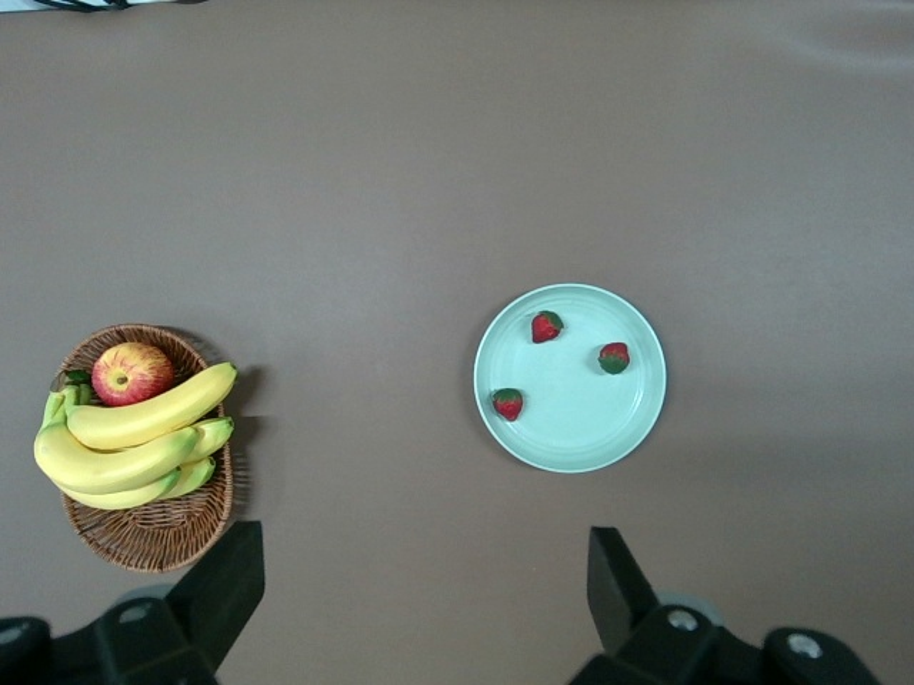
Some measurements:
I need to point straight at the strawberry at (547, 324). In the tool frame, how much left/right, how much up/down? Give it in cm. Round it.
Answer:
10 cm to the right / 5 cm up
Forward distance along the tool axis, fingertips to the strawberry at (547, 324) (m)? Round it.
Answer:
around 0.41 m
